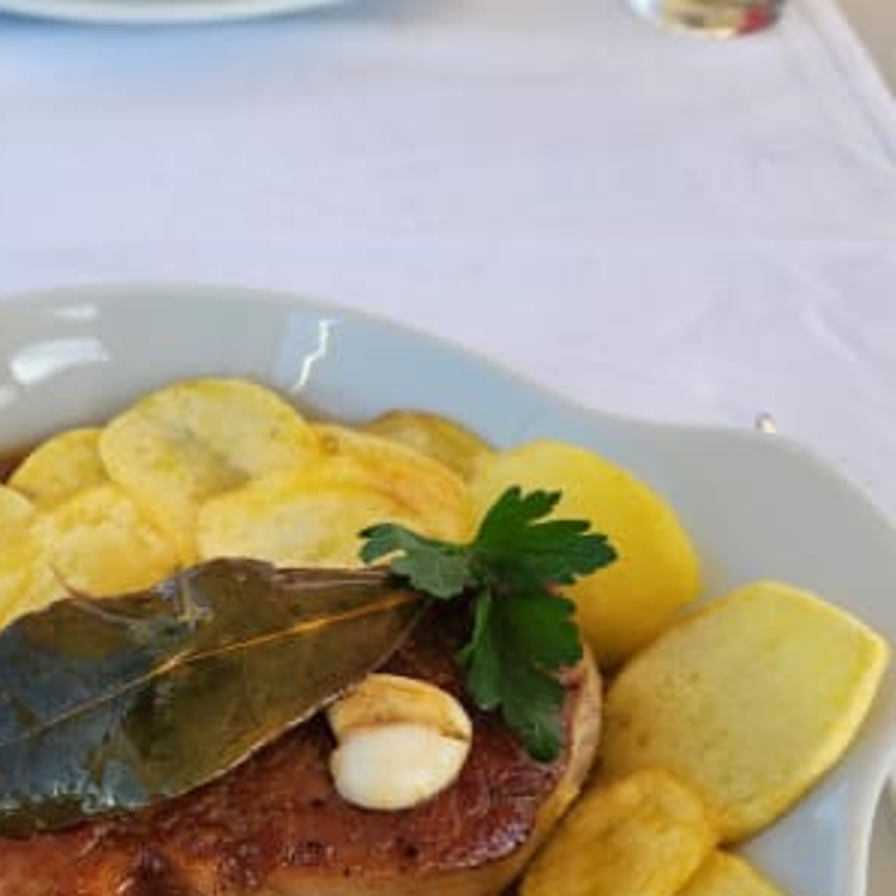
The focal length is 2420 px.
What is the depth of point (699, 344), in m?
0.544
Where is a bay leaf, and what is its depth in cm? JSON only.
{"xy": [136, 693], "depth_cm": 38.6}
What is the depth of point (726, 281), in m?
0.560
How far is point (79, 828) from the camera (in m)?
0.384
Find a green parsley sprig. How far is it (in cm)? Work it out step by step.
Location: (506, 602)
Endpoints: (479, 527), (557, 756)
Span in pixels = sqrt((557 - 479)**2 + (756 - 527)**2) = 242 px
Physical span ~ 4.0 cm
Depth = focal length * physical span / span in pixels = 2420 * 4.0 / 242 = 40.0 cm
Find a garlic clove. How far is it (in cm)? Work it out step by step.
Location: (398, 741)
Endpoints: (332, 768), (467, 714)
Span in pixels = sqrt((467 - 332)**2 + (768 - 714)**2) = 145 px
Physical span ~ 2.3 cm
Depth = focal length * physical span / span in pixels = 2420 * 2.3 / 145 = 38.4 cm
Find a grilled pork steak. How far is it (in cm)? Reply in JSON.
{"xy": [166, 855], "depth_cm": 38.5}
